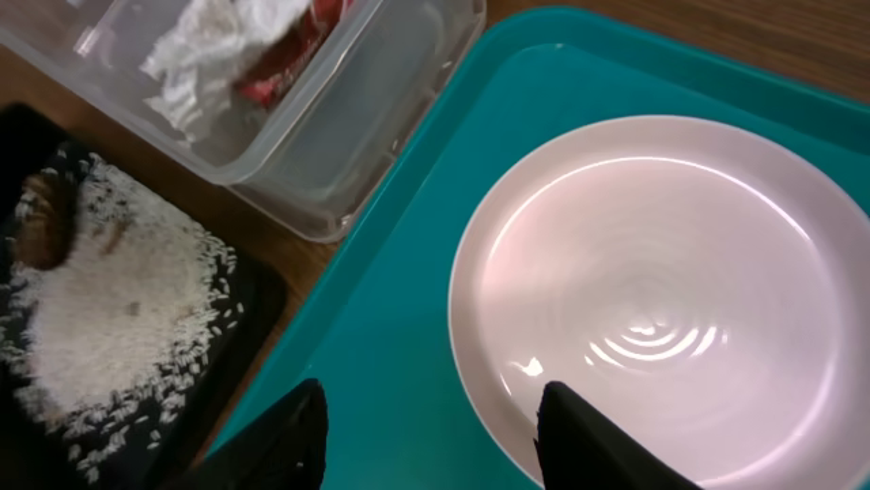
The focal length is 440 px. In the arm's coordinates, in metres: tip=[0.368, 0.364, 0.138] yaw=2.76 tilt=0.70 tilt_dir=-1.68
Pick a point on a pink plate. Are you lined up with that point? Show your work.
Pink plate: pixel (653, 286)
Where the gripper would land, going straight down: (492, 375)
Offset right in the image ~ 0.081 m
Offset up in the image ~ 0.043 m
Image right, in the arm's axes = (cos(yaw), sin(yaw)) = (cos(2.76), sin(2.76)) = (-0.928, 0.372)
Image up, in the arm's axes = (-sin(yaw), cos(yaw)) = (-0.372, -0.928)
Move = offset right * image right + offset up * image up = 0.081 * (-0.928, 0.372) + 0.043 * (-0.372, -0.928) = (-0.091, -0.010) m
New position = tip + move = (0.368, 0.364) + (-0.091, -0.010) = (0.277, 0.354) m
Length of the move = sqrt((-0.091)**2 + (-0.010)**2) = 0.092 m
Lined up (within 0.02 m)? 0.092 >= 0.02, so no
